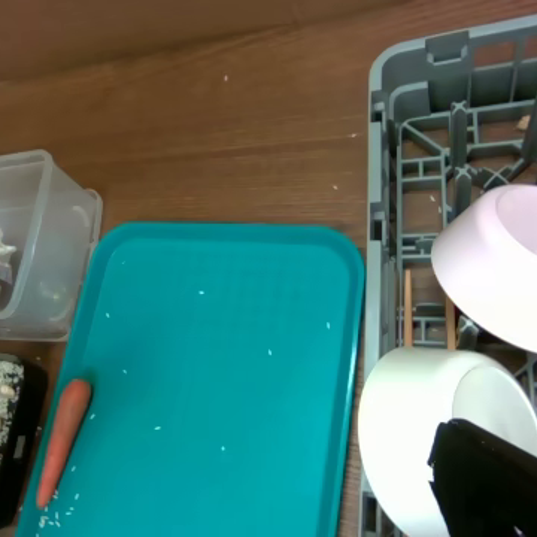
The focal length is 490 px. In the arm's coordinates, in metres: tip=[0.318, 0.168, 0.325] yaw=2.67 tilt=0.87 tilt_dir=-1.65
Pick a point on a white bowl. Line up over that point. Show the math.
White bowl: pixel (428, 385)
Where the gripper would land: (360, 446)
Gap right in the image ≈ 0.042 m
Gap up in the image ≈ 0.034 m
Image right, in the arm's axes = (cos(yaw), sin(yaw)) = (cos(2.67), sin(2.67)) = (-0.891, 0.454)
Image up, in the arm's axes = (-sin(yaw), cos(yaw)) = (-0.454, -0.891)
Move = gap right · image right + gap up · image up = 0.042 · (-0.891, 0.454) + 0.034 · (-0.454, -0.891) = (-0.053, -0.011) m
Target = tip + move = (0.318, 0.168) + (-0.053, -0.011) = (0.265, 0.157) m
Length of the move = √((-0.053)² + (-0.011)²) = 0.054 m
Lined up already (within 0.02 m)? 0.054 ≥ 0.02, so no
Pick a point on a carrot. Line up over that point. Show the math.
Carrot: pixel (75, 397)
Where the gripper would land: (360, 446)
Gap right in the image ≈ -0.285 m
Gap up in the image ≈ 0.044 m
Image right, in the arm's axes = (cos(yaw), sin(yaw)) = (cos(2.67), sin(2.67)) = (-0.891, 0.454)
Image up, in the arm's axes = (-sin(yaw), cos(yaw)) = (-0.454, -0.891)
Move = gap right · image right + gap up · image up = -0.285 · (-0.891, 0.454) + 0.044 · (-0.454, -0.891) = (0.234, -0.169) m
Target = tip + move = (0.318, 0.168) + (0.234, -0.169) = (0.552, -0.001) m
Length of the move = √(0.234² + (-0.169)²) = 0.289 m
Lined up already (within 0.02 m)? 0.289 ≥ 0.02, so no
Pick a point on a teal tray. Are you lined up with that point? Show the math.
Teal tray: pixel (214, 345)
Where the gripper would land: (360, 446)
Gap right in the image ≈ -0.143 m
Gap up in the image ≈ 0.092 m
Image right, in the arm's axes = (cos(yaw), sin(yaw)) = (cos(2.67), sin(2.67)) = (-0.891, 0.454)
Image up, in the arm's axes = (-sin(yaw), cos(yaw)) = (-0.454, -0.891)
Move = gap right · image right + gap up · image up = -0.143 · (-0.891, 0.454) + 0.092 · (-0.454, -0.891) = (0.086, -0.147) m
Target = tip + move = (0.318, 0.168) + (0.086, -0.147) = (0.404, 0.021) m
Length of the move = √(0.086² + (-0.147)²) = 0.170 m
Lined up (within 0.02 m)? 0.170 ≥ 0.02, so no
